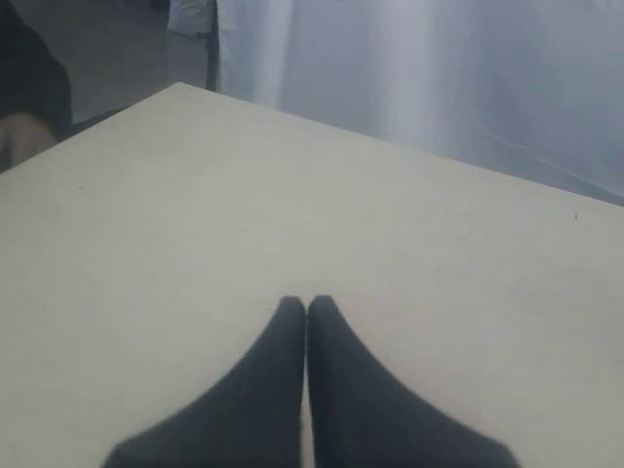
Compare the depth of the spot at 492,27 and the spot at 188,148; which is closer to the camera?
[A] the spot at 188,148
[B] the spot at 492,27
A
Is the gap between the camera and the spot at 582,148 smaller than 600 millimeters?
[A] No
[B] Yes
A
The pale curtain seen at 439,68 — depth?
[A] 737 millimeters
[B] 469 millimeters
A
Let me know the depth of the spot at 131,241.
[A] 394 millimeters
[B] 224 millimeters
A
